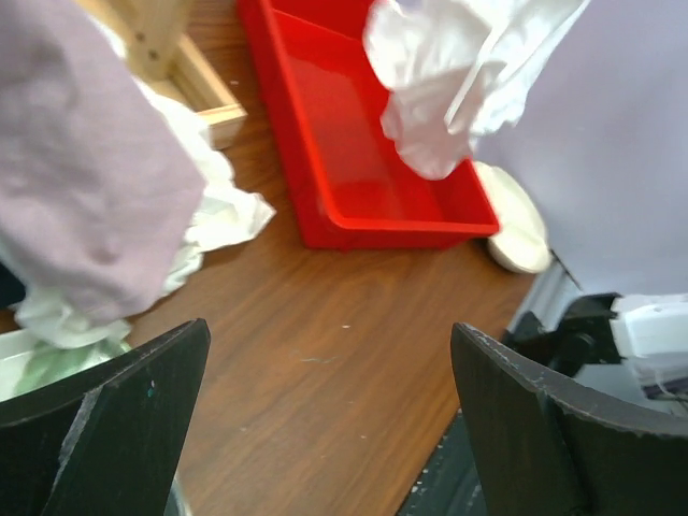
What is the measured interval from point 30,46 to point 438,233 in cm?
40.7

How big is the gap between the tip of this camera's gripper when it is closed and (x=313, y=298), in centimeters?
29.6

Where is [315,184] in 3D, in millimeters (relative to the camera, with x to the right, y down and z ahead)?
(-34, -75, 408)

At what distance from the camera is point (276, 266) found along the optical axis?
433 millimetres

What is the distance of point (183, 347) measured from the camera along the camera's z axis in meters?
0.12

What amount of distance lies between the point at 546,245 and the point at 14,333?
72.2 centimetres

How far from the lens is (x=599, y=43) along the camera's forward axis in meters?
0.62

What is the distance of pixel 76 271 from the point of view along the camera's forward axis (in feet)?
0.81

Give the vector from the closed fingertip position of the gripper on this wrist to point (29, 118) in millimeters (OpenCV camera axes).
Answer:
(-147, -93, 52)

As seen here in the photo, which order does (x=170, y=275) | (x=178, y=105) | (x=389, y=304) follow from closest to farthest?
(x=170, y=275)
(x=178, y=105)
(x=389, y=304)

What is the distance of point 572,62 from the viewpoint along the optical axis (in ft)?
2.13

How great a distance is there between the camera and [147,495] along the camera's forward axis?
0.10 metres

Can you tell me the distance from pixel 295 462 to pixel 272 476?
23 millimetres

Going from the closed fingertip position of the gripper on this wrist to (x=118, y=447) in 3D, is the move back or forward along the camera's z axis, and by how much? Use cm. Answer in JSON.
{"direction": "back", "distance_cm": 5.8}

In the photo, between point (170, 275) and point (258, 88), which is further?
point (258, 88)

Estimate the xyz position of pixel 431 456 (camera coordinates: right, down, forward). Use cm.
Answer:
(8.5, 20.5, 43.9)

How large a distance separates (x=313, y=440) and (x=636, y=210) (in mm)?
641

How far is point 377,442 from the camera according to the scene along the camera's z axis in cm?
41.1

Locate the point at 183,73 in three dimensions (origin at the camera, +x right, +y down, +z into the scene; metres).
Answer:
(-0.176, -0.197, 0.435)

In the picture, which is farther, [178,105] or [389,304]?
[389,304]

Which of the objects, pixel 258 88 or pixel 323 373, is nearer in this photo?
pixel 323 373

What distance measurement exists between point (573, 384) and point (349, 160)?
50.6 cm

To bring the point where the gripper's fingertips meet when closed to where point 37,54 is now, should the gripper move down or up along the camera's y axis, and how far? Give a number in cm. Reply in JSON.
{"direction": "up", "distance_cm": 11.5}

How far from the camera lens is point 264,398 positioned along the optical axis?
1.200 ft

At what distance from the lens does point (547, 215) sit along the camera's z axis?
0.77 meters

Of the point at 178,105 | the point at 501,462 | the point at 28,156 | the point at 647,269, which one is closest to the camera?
the point at 501,462

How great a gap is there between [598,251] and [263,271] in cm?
62.4
